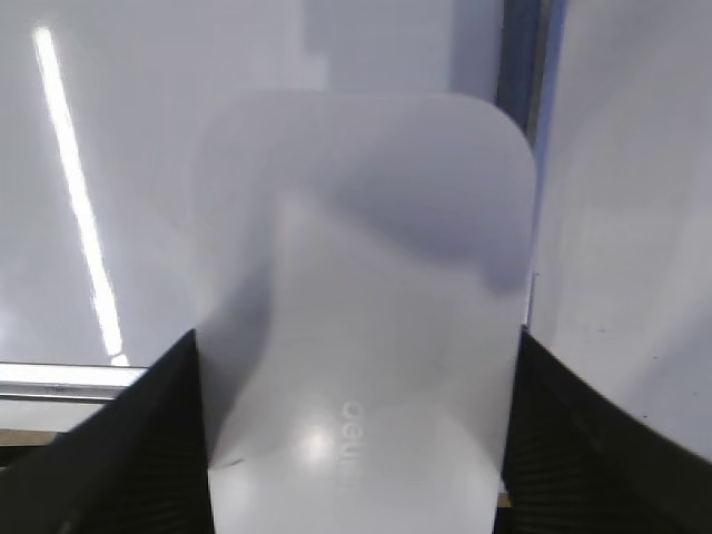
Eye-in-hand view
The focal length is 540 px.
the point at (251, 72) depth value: 18.8 cm
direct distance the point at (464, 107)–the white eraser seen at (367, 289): 3.5 cm
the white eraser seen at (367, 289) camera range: 9.8 cm
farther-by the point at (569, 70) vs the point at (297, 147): 9.2 cm
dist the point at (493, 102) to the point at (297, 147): 11.3 cm
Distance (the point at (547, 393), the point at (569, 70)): 13.3 cm
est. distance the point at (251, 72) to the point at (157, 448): 13.9 cm
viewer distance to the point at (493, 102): 18.5 cm
